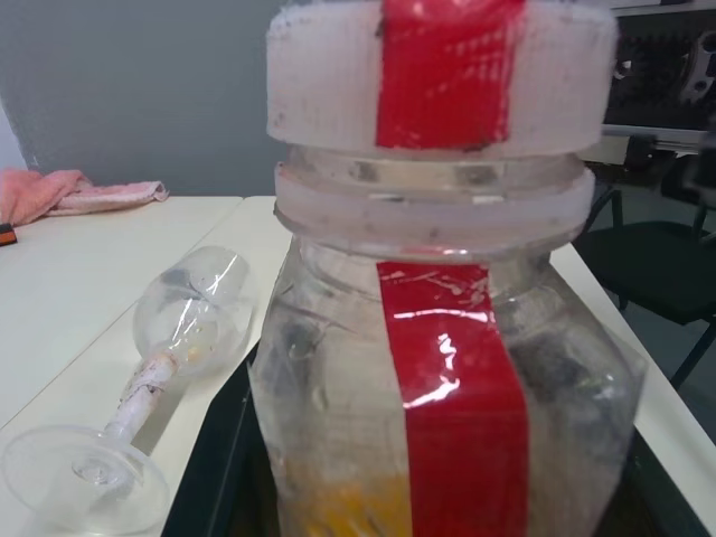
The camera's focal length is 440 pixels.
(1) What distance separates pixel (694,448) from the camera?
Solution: I'd estimate 22.8 centimetres.
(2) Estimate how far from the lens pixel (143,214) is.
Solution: 62.9 centimetres.
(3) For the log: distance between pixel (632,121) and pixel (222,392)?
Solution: They're about 11.8 centimetres apart.
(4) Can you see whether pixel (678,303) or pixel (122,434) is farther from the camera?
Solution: Pixel (678,303), by depth.
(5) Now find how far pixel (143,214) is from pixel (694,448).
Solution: 64.7 centimetres or so.
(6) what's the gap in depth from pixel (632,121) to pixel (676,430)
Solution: About 12.5 centimetres.
